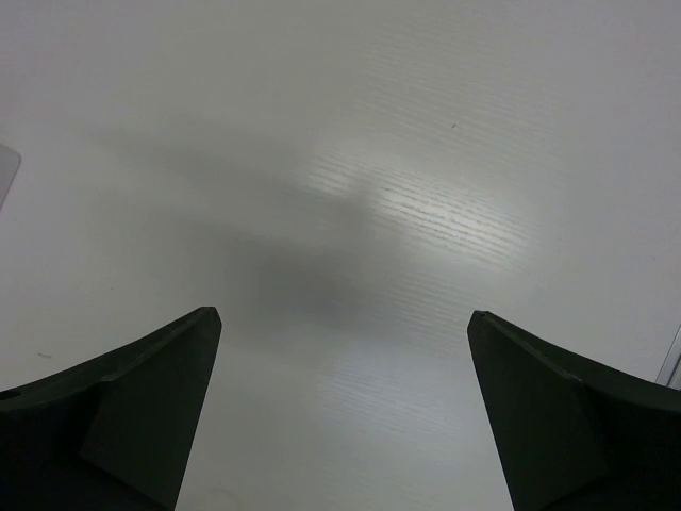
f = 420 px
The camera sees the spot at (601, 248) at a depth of 0.294 meters.
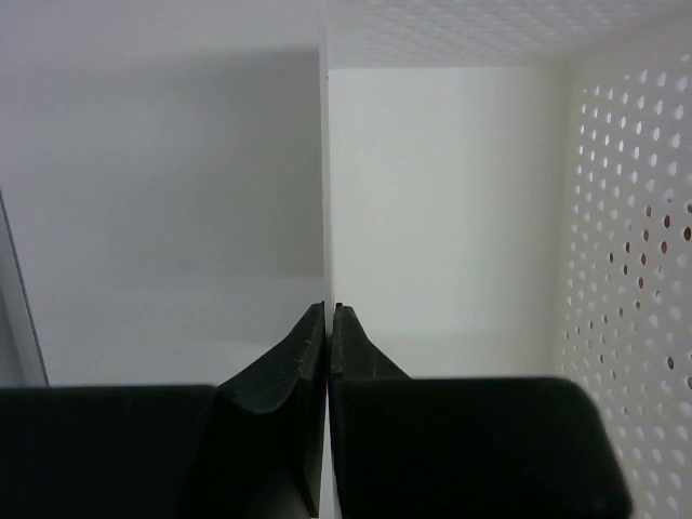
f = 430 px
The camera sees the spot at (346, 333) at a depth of 0.110 meters.
